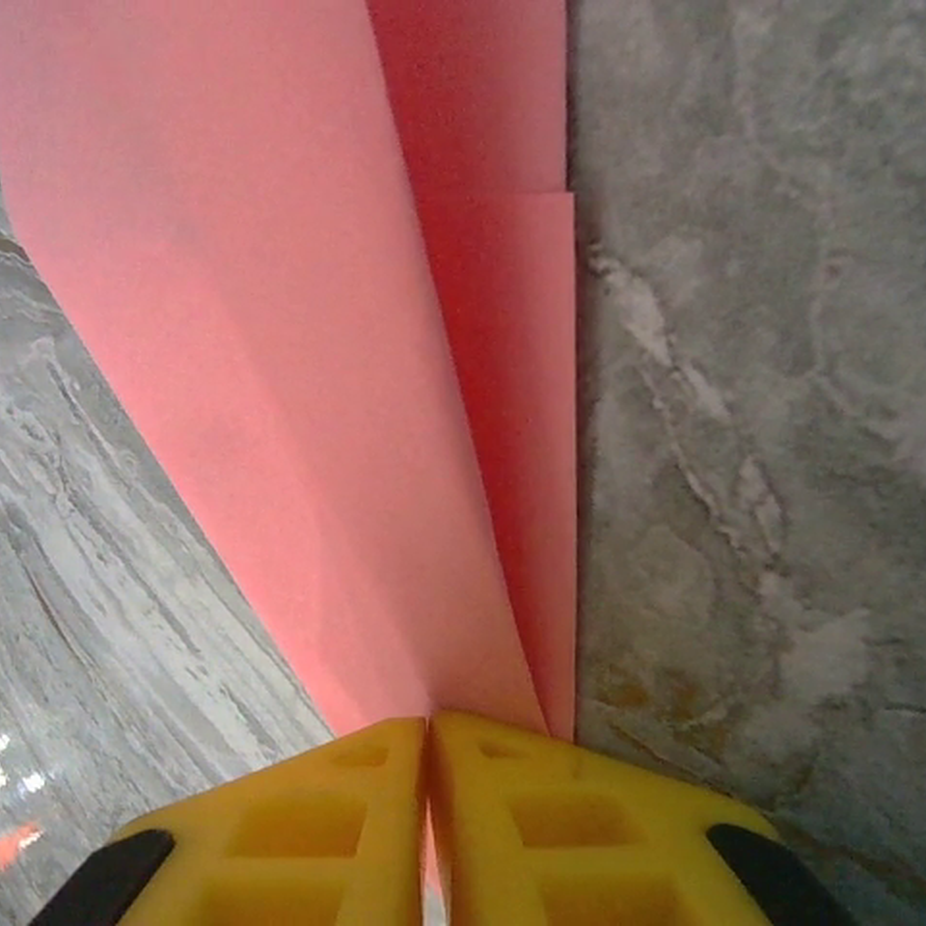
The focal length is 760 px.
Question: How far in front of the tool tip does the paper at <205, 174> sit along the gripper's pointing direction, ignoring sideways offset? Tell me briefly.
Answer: 2.3 centimeters more.

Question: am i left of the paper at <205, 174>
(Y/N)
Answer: N

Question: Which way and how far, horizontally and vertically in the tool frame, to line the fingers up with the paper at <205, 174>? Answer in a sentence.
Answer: It's 2.8 centimeters left and 6.5 centimeters up in the gripper's frame.

